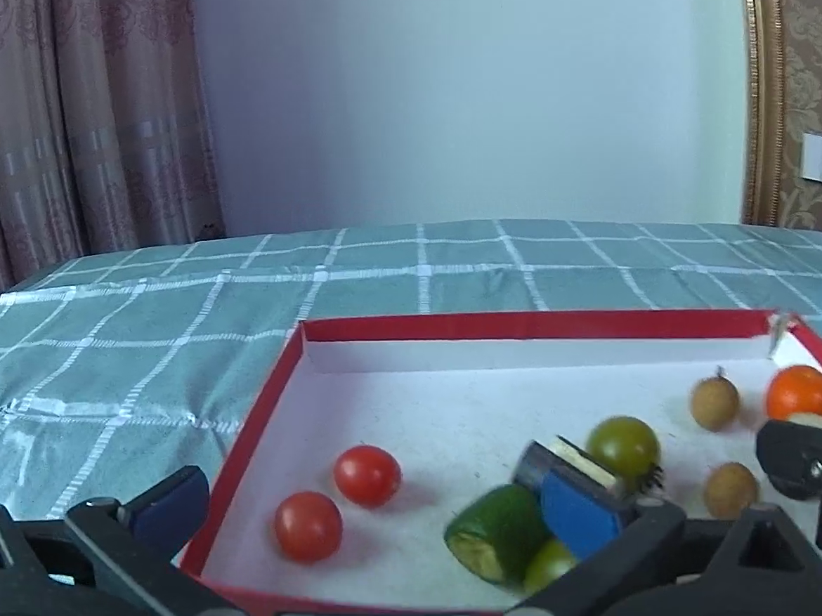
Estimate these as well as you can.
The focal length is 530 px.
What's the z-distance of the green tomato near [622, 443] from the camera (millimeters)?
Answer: It's 190 millimeters away.
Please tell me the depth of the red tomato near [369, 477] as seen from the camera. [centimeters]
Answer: About 20.4 centimeters.
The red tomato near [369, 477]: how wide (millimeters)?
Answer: 27 millimeters, roughly.
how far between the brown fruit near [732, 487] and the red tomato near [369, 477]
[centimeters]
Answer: roughly 15.1 centimeters
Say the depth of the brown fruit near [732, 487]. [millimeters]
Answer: I'd estimate 171 millimeters.
